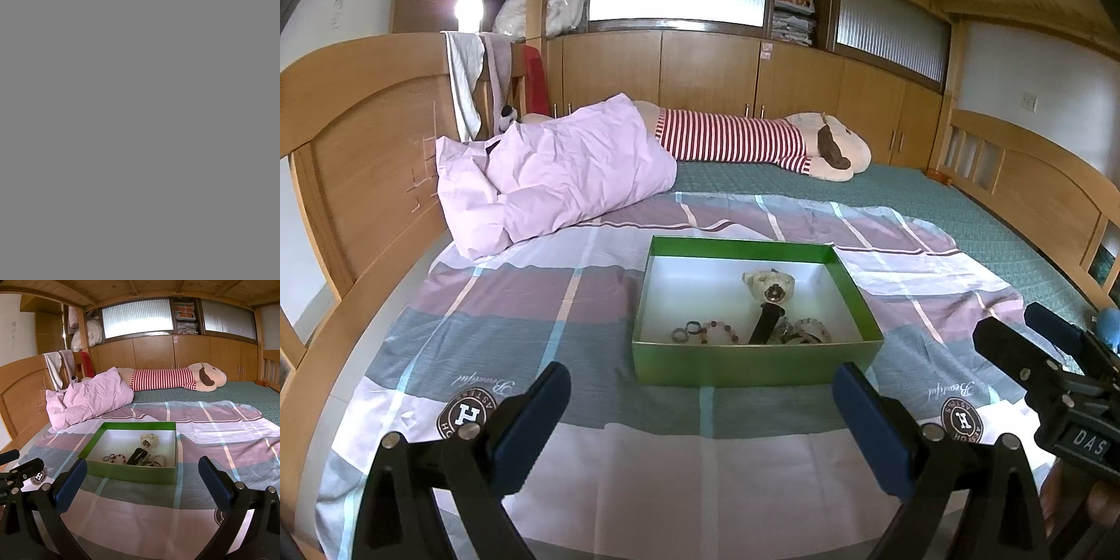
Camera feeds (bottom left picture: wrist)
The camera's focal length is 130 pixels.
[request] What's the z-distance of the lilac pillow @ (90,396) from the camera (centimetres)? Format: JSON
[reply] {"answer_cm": 70.7}
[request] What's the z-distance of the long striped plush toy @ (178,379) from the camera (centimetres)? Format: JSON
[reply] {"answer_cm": 98.8}
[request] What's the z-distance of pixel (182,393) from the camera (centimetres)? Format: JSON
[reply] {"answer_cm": 91.5}
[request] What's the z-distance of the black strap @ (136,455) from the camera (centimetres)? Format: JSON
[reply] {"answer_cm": 38.4}
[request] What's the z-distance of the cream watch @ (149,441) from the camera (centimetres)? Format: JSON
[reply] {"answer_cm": 42.6}
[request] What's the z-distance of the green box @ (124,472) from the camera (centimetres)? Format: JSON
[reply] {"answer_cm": 31.4}
